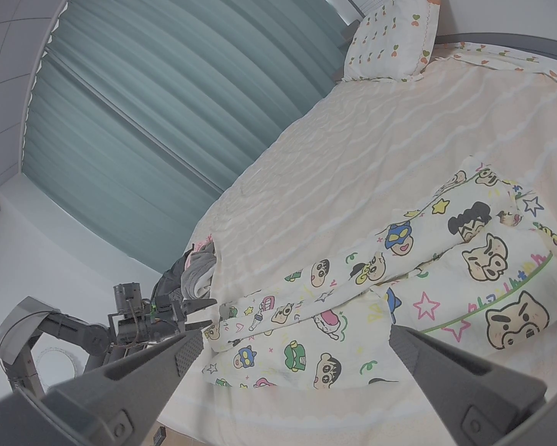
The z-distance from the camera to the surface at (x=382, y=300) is 20 centimeters.
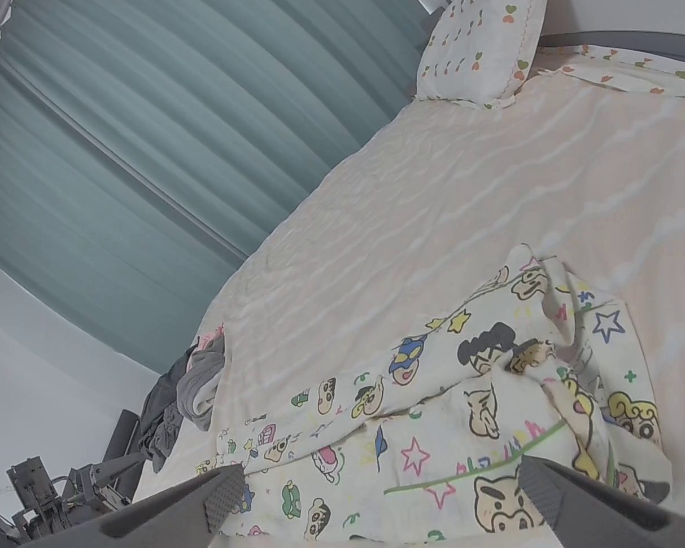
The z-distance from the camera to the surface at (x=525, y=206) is 30 centimeters.
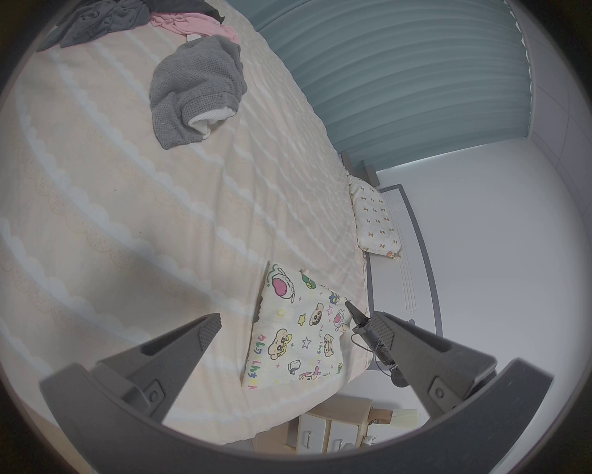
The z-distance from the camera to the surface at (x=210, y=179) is 20 centimeters.
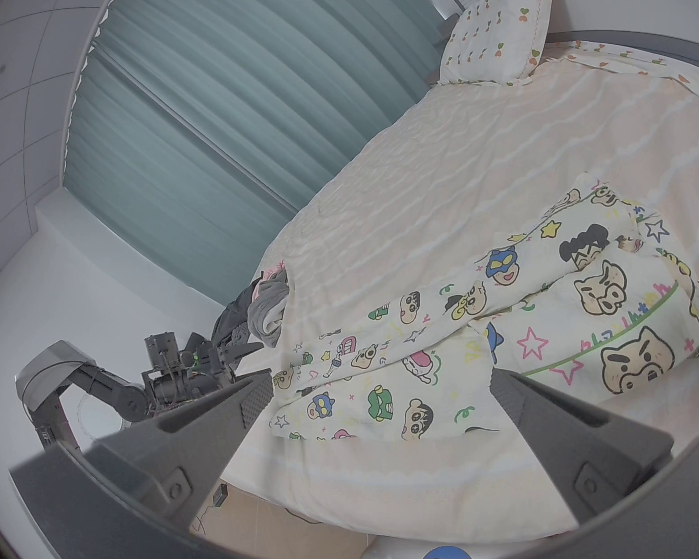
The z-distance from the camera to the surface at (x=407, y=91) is 117 centimeters.
